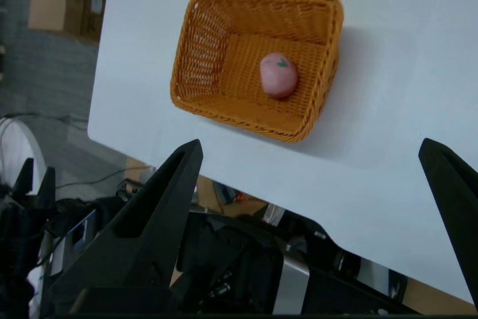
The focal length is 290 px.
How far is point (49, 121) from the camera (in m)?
1.816
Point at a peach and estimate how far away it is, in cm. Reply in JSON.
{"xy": [277, 75], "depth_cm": 39.9}
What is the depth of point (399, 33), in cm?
37.3
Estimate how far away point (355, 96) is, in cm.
40.1
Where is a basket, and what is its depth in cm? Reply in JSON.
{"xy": [212, 57], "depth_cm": 46.8}
